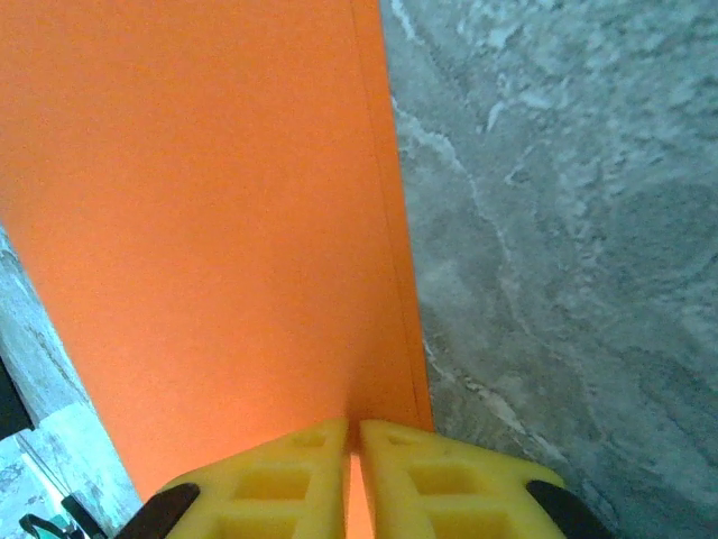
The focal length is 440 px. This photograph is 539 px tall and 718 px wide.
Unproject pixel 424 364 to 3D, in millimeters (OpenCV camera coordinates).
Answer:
(9, 14, 64)

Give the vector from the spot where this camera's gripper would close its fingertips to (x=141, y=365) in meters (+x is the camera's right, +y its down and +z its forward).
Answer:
(-0.054, -0.012, 0.011)

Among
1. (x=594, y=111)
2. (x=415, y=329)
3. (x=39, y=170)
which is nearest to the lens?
(x=594, y=111)

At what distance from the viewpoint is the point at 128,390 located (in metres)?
0.113

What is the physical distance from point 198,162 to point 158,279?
0.029 metres

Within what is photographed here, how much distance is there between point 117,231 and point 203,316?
2.6 centimetres

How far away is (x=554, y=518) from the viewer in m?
0.048

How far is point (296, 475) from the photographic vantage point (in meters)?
0.060

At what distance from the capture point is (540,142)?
4.3 centimetres

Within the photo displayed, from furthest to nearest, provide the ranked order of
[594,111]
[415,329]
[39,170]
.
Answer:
[39,170], [415,329], [594,111]

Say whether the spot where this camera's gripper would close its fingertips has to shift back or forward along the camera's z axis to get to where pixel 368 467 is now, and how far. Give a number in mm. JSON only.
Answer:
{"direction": "back", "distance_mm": 28}

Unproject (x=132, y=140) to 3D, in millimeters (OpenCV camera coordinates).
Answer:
(-40, -23, 77)

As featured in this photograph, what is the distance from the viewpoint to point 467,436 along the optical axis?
0.063m

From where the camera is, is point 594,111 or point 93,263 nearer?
point 594,111

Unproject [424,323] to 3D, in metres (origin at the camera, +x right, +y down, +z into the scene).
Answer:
(0.009, 0.007, 0.060)

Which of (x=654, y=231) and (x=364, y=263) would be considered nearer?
(x=654, y=231)

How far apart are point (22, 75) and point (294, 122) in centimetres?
6.4

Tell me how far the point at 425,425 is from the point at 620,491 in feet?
0.088

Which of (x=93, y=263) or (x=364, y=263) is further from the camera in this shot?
(x=93, y=263)

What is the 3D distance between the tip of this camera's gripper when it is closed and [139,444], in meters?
0.070

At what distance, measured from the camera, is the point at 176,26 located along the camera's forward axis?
63mm

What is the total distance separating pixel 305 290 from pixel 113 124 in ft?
0.152

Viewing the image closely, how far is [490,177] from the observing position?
4.7 centimetres

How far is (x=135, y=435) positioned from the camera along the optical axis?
0.397ft

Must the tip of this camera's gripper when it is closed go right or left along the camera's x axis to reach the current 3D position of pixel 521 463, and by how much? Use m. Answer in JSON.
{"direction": "right", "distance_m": 0.020}

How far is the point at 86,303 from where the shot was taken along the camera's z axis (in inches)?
4.22
